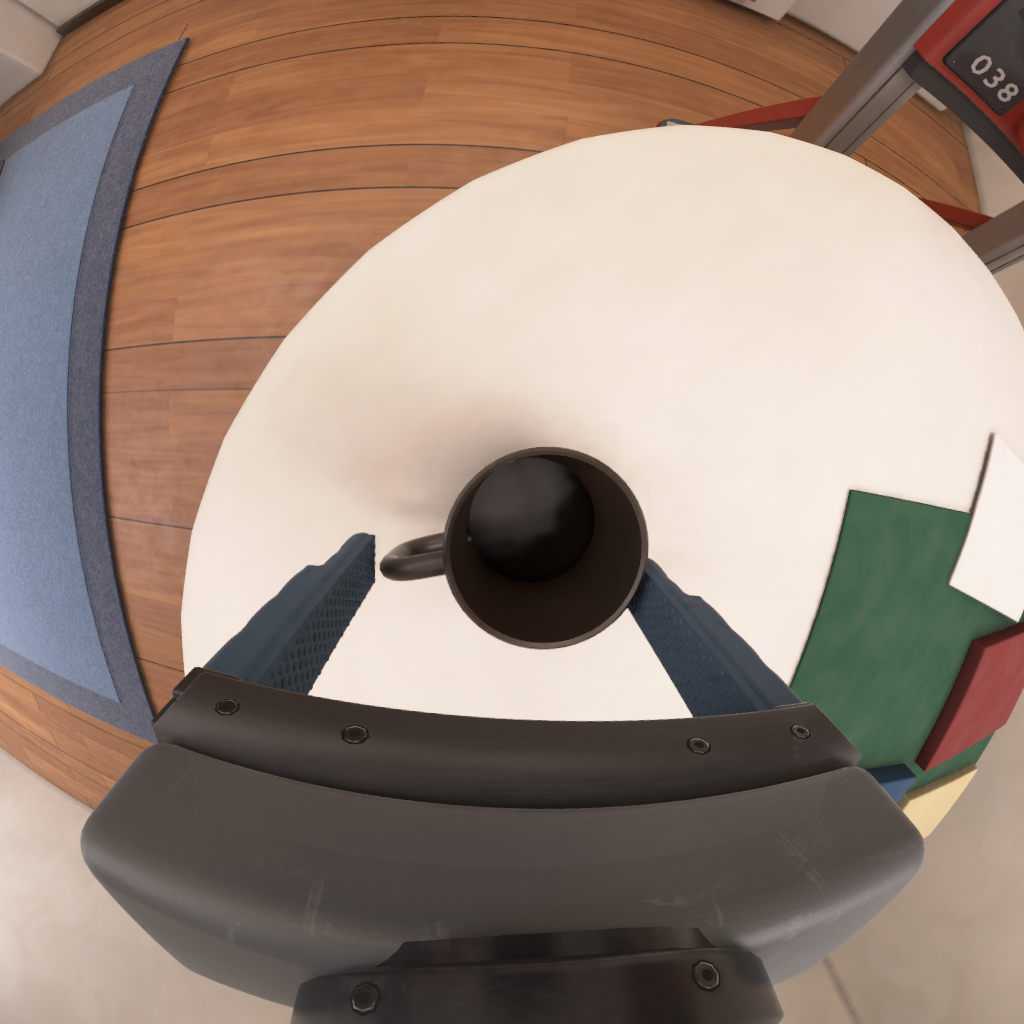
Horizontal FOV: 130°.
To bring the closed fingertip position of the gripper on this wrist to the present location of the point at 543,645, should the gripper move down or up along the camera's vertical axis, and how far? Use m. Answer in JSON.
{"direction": "down", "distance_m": 0.029}

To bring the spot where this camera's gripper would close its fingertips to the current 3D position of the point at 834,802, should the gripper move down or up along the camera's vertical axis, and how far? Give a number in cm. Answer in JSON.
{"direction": "down", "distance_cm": 2.0}

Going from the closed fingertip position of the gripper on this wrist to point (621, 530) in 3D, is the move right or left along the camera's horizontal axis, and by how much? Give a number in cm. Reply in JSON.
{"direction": "right", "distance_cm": 5.6}

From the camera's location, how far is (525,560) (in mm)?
267

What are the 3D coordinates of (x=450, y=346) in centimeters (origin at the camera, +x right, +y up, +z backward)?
(-3.6, 9.8, -25.4)

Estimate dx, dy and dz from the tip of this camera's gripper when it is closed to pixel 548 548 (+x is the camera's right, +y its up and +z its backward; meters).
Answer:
(0.026, 0.005, -0.060)

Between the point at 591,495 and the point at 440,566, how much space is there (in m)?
0.108

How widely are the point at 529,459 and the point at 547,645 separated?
115 millimetres

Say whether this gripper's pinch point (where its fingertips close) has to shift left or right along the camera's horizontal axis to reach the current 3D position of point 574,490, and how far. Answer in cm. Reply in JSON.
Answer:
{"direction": "right", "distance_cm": 4.1}

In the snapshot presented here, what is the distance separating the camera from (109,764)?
1.319 metres

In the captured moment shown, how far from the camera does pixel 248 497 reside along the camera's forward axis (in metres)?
0.271

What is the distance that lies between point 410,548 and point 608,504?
104 mm

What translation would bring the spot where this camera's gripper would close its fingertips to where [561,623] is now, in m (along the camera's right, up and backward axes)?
(0.027, -0.024, 0.004)

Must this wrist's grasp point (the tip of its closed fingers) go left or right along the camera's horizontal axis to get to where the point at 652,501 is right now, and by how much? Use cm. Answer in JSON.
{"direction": "right", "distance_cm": 9.4}

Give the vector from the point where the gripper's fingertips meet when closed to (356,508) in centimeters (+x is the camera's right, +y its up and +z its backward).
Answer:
(-9.5, 2.9, -6.9)

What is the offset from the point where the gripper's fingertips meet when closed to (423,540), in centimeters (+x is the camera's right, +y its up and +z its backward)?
(-4.4, 1.2, -3.5)

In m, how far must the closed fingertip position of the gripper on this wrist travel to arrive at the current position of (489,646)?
0.118

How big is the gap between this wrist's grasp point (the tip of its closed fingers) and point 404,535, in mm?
99

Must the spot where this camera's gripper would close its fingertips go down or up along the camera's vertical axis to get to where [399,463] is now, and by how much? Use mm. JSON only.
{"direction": "up", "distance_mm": 57}

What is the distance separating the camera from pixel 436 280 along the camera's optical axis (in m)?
0.243
